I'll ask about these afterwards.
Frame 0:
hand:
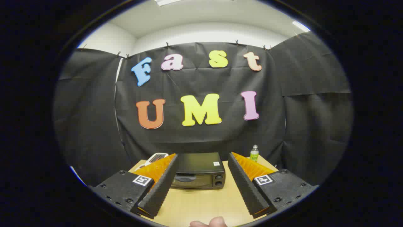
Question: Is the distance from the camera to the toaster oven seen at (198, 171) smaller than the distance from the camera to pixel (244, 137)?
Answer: Yes.

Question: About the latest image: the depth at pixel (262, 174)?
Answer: ~7.1 cm.

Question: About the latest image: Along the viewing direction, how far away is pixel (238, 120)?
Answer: ~88.5 cm.

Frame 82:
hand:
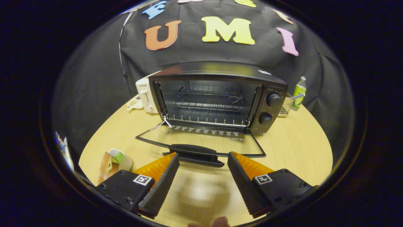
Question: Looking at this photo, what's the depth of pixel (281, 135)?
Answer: ~27.6 cm.

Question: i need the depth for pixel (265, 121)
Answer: ~23.0 cm.

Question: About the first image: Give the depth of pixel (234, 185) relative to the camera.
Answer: ~45.2 cm.

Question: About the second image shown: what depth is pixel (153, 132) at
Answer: ~30.9 cm.

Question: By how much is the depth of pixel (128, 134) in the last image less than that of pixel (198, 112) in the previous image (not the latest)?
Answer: 60.8 cm.

